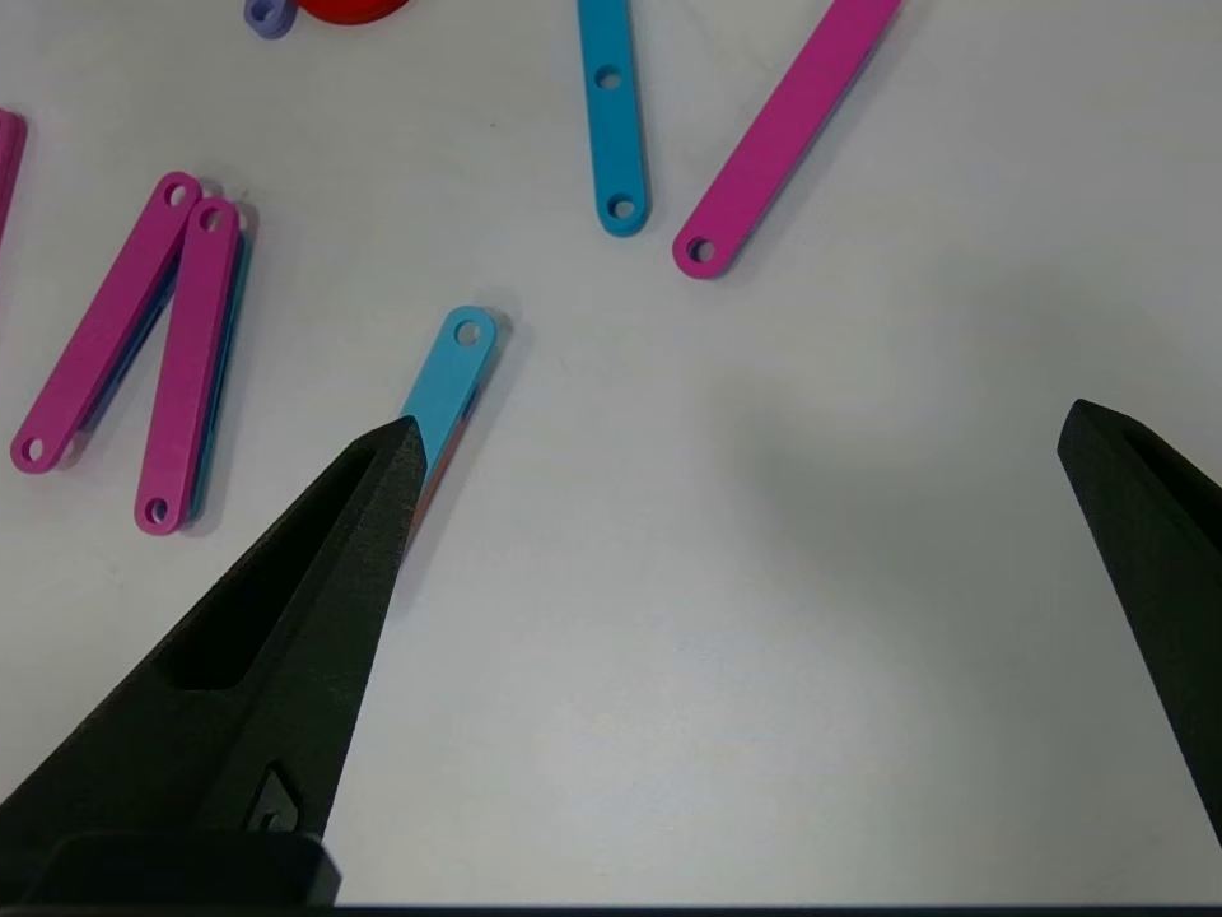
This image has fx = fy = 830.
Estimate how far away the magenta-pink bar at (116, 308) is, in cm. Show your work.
Real span ≈ 12.9 cm
Edge pixels: (25, 471), (191, 177)
Span in pixels = √((191 − 25)² + (471 − 177)²) = 338 px
Distance from the camera = focal length × real span ÷ span in pixels = 830 × 12.9 ÷ 338 = 31.7 cm
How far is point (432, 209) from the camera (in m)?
0.313
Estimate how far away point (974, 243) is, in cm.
28.0
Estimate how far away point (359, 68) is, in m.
0.326
